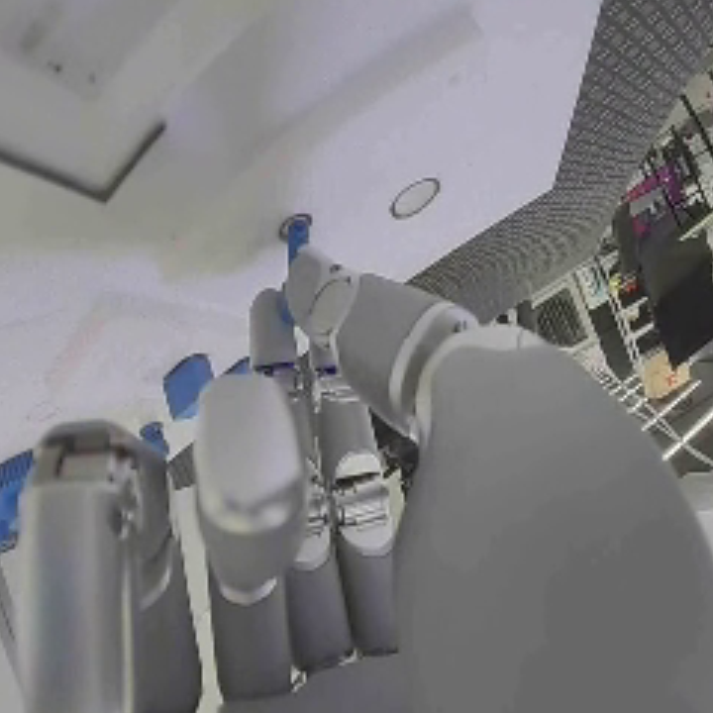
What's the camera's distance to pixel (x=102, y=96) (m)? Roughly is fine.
Roughly 0.05 m
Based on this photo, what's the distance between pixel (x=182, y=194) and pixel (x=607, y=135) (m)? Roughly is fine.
Roughly 0.23 m
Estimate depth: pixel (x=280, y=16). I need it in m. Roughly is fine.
Roughly 0.07 m
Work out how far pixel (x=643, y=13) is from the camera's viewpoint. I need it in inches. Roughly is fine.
Roughly 4 in
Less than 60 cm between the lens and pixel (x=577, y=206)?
Yes
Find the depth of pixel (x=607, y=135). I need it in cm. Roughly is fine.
Roughly 20 cm
